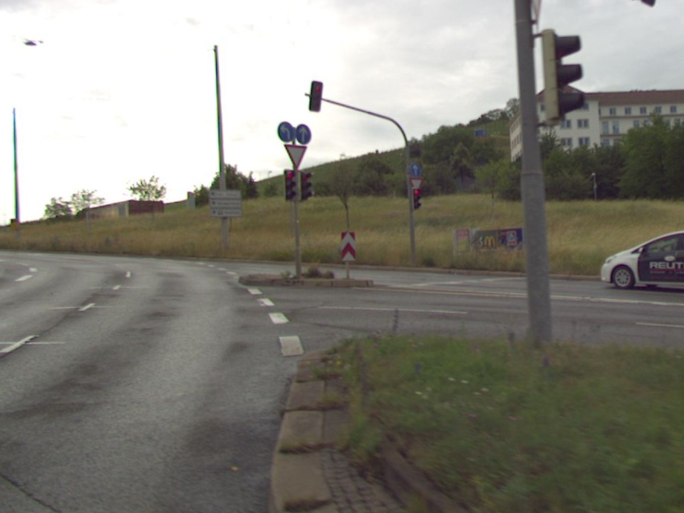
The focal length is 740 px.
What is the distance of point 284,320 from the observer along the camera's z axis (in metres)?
13.9

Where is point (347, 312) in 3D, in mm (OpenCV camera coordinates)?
(163, 1092, 15168)

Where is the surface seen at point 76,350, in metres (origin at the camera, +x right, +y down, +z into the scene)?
(-3.65, 1.27, 11.28)

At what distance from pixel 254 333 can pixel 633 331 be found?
231 inches

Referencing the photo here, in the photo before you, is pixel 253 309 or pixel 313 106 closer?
pixel 253 309

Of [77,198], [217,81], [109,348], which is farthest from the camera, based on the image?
[77,198]

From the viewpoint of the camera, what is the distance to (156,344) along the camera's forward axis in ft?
37.3

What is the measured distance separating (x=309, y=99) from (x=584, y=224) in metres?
27.1

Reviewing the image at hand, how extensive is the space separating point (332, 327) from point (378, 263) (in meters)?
19.4

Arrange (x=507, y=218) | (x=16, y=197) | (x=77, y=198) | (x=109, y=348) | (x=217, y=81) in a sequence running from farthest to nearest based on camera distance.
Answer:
(x=77, y=198)
(x=16, y=197)
(x=507, y=218)
(x=217, y=81)
(x=109, y=348)

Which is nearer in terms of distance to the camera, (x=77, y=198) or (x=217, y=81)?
(x=217, y=81)

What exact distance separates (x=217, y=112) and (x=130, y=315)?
2925 centimetres

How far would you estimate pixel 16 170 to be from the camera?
69.8m

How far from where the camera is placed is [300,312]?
50.2 feet

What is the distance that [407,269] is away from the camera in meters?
29.4

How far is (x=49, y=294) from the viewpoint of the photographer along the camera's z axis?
2375 cm

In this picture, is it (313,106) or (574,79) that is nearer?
(574,79)

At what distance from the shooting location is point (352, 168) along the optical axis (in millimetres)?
54041

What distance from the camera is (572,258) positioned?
25862mm

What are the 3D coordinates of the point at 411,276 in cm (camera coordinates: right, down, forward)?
(274, 76, 2897)

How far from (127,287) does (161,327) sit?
1316 cm

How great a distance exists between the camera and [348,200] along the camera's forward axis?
53.6 meters

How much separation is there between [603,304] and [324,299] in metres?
6.99
